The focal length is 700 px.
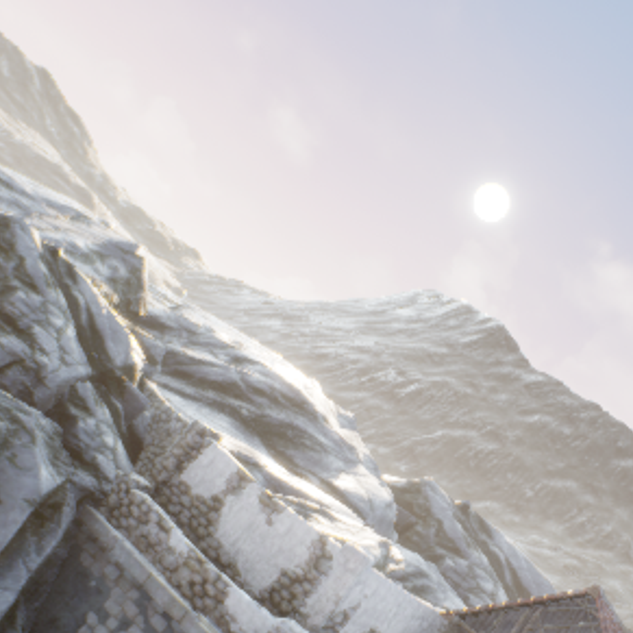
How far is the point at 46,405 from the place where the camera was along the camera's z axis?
745 inches

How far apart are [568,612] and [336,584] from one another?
21.5 feet

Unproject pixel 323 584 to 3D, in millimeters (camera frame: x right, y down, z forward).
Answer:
(165, 6245, 15627)

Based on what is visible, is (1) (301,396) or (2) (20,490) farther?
(1) (301,396)

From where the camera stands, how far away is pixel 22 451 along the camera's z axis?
17356 mm

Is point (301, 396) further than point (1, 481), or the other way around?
point (301, 396)

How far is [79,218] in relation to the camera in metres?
29.4

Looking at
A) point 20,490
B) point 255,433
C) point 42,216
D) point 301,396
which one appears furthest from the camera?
point 301,396

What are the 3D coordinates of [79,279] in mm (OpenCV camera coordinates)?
(-6287, -740, 21574)

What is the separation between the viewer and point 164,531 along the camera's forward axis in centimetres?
1735

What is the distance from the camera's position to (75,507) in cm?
1821

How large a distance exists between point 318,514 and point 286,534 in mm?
6467

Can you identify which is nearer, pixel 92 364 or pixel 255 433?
pixel 92 364

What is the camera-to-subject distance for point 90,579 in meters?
17.2

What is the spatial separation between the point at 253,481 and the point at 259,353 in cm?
1762

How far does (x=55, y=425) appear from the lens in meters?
18.6

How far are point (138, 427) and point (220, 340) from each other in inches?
469

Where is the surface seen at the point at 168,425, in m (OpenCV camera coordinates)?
(-4.07, 3.34, 21.13)

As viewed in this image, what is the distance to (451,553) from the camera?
35.1m

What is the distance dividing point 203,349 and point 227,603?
17.0 m

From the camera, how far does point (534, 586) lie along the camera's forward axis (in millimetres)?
36588

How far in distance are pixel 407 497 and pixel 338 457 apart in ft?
27.6

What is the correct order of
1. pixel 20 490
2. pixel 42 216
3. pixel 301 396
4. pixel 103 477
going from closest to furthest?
pixel 20 490, pixel 103 477, pixel 42 216, pixel 301 396
